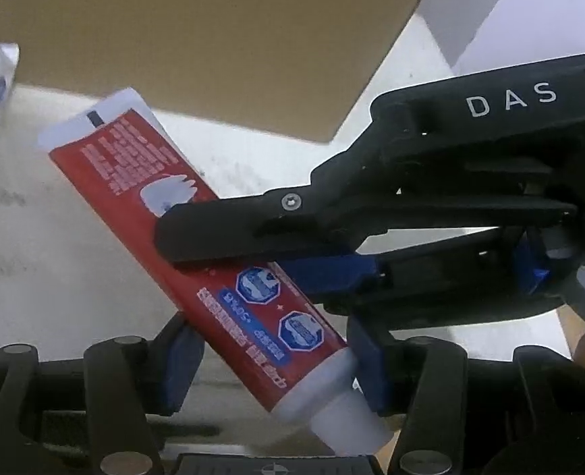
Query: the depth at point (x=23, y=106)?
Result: Roughly 22.6 centimeters.
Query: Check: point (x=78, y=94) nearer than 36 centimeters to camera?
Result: Yep.
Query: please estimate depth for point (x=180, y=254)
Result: Roughly 13.0 centimeters.
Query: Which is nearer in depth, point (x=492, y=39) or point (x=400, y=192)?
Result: Point (x=400, y=192).
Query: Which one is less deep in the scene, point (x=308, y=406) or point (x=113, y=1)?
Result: Point (x=308, y=406).
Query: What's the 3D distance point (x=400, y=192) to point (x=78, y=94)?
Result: Roughly 18.2 centimeters.
